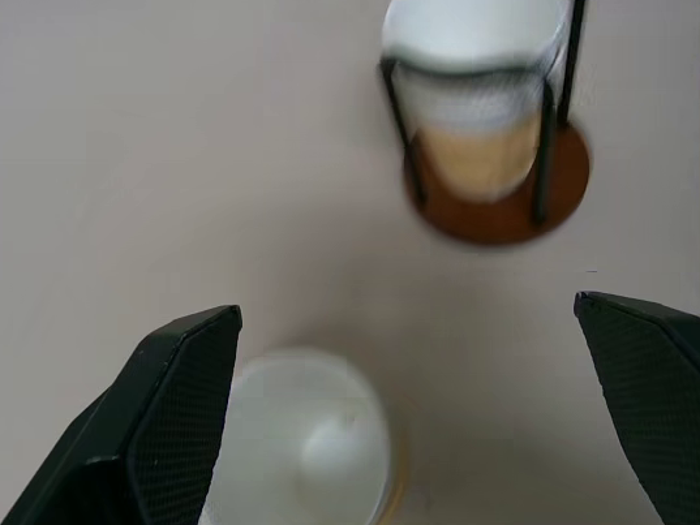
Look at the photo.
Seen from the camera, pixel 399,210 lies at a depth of 0.30 meters.
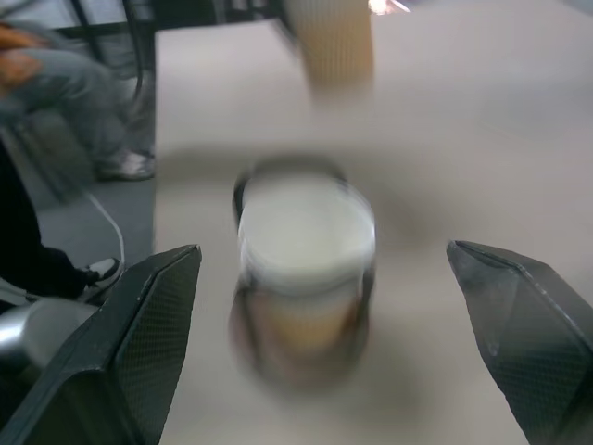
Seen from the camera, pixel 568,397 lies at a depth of 0.06 meters.
